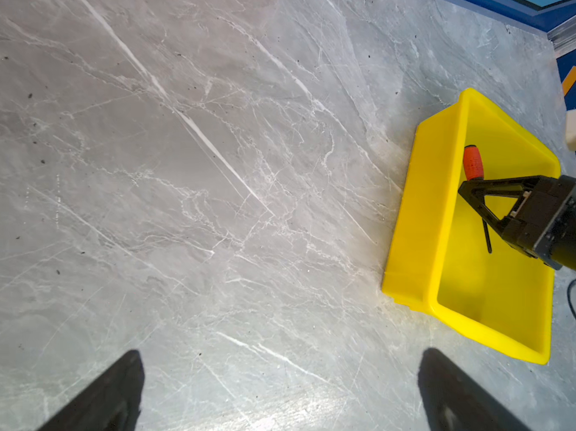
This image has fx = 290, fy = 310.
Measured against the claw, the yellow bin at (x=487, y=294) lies right.
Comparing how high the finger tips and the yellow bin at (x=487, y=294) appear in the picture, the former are lower.
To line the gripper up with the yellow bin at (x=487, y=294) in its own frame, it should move 27 centimetres to the right and 18 centimetres down.
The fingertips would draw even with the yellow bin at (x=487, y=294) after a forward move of 22 centimetres.
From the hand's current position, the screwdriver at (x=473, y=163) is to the right.
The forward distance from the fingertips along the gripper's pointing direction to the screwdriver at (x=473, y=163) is 26 centimetres.
